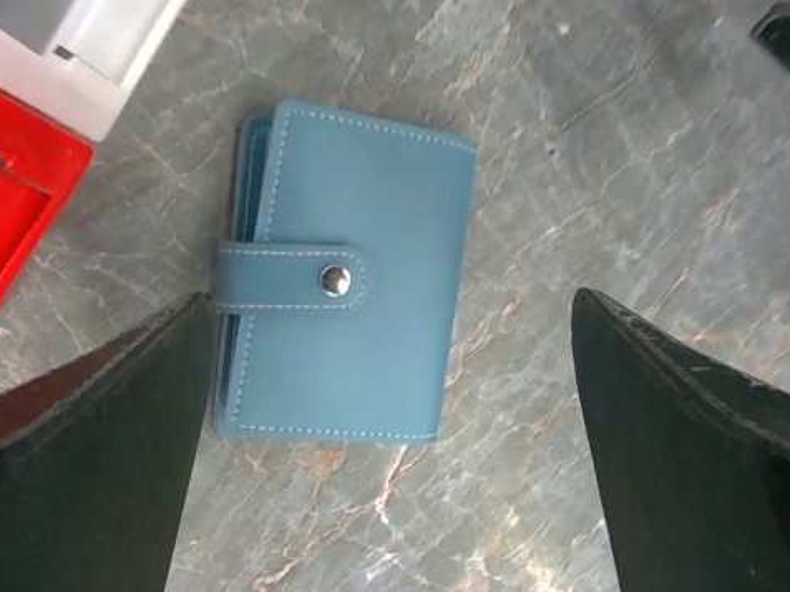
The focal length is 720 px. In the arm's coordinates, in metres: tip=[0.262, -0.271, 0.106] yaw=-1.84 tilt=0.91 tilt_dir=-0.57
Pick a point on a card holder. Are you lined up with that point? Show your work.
Card holder: at (351, 196)
Going straight down, the gripper lands at: (304, 269)
Gap right in the picture ≈ 0.015 m
Gap up in the picture ≈ 0.022 m
Picture right, in the arm's axes = (cos(yaw), sin(yaw)) = (cos(-1.84), sin(-1.84)) = (-0.266, -0.964)
Picture up, in the arm's axes = (-sin(yaw), cos(yaw)) = (0.964, -0.266)
Move = gap right × picture right + gap up × picture up = 0.015 × (-0.266, -0.964) + 0.022 × (0.964, -0.266) = (0.017, -0.020) m
New position = tip + move = (0.262, -0.271) + (0.017, -0.020) = (0.279, -0.291) m
Length of the move = √(0.017² + (-0.020)²) = 0.026 m
Lined up (within 0.02 m)? 0.026 ≥ 0.02, so no
